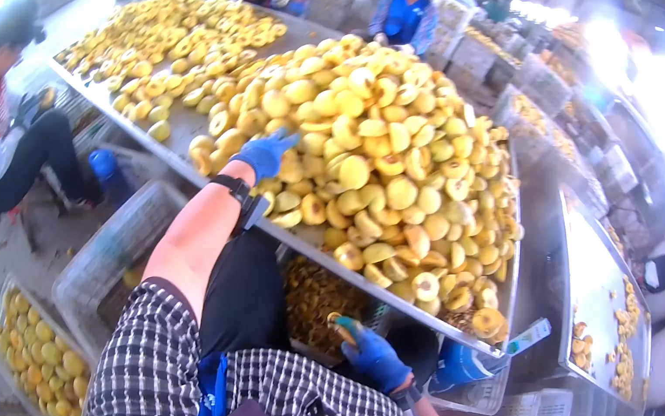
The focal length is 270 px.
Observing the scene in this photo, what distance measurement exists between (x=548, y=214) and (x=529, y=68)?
167.8 cm

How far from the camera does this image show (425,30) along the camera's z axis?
1.198 metres

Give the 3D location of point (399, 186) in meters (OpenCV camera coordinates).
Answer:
(0.144, -0.045, 0.561)

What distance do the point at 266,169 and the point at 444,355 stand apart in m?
0.744

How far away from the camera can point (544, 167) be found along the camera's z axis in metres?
1.198

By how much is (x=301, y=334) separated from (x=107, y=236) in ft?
2.189

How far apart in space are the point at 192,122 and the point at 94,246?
49.0 centimetres

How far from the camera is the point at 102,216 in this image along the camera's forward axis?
0.827 metres

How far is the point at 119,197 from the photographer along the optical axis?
0.844 meters

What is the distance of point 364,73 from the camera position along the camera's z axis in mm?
563

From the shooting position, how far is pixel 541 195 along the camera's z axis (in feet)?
4.174

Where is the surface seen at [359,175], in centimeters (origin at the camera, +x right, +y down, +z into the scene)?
(5.7, -6.8, 55.1)

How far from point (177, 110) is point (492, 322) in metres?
1.052

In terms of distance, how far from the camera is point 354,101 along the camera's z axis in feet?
1.849

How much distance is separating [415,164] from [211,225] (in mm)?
418

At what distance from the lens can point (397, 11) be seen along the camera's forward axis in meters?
1.235

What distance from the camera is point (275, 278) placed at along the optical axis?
1.743 ft

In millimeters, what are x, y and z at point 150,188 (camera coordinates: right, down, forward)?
(-566, -62, 694)
